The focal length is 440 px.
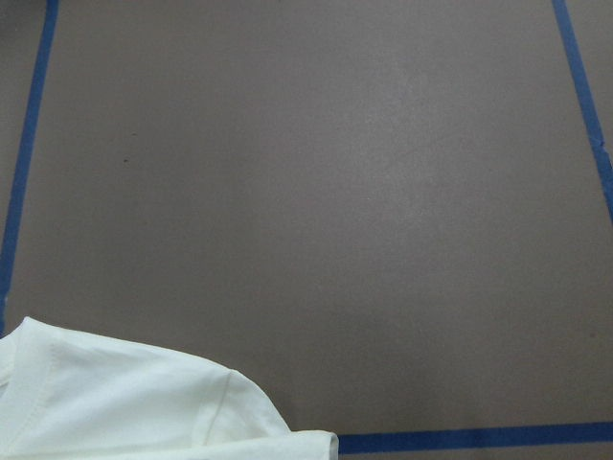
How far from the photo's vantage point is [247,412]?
0.815 ft

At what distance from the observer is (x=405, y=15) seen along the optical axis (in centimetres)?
34.0

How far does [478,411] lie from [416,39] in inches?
10.18

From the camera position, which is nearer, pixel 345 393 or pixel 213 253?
pixel 345 393

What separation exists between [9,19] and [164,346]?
300 mm

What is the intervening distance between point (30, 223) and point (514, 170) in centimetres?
32.6

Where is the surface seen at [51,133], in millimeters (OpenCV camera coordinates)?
(-185, -68, 319)

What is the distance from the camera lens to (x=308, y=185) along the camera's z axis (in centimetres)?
29.8

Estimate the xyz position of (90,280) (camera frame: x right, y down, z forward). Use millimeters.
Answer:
(-138, 33, 282)

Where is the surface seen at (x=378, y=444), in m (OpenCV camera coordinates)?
(0.039, 0.119, 0.245)

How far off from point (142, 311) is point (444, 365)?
18.5cm

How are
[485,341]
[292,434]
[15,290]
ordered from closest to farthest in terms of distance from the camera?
[292,434] < [485,341] < [15,290]

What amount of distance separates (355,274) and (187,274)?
107 millimetres

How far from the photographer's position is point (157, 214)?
29.5 cm

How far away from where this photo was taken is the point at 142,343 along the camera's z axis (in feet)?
0.879

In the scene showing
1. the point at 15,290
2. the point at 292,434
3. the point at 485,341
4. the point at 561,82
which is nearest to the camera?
the point at 292,434

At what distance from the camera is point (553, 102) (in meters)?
0.310

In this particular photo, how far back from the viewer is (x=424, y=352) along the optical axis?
10.21 inches

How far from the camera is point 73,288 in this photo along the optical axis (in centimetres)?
28.1

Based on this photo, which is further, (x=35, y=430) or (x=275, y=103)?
(x=275, y=103)

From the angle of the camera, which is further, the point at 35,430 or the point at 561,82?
the point at 561,82

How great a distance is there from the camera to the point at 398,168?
11.75 inches

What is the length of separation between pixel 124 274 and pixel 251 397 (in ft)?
0.370
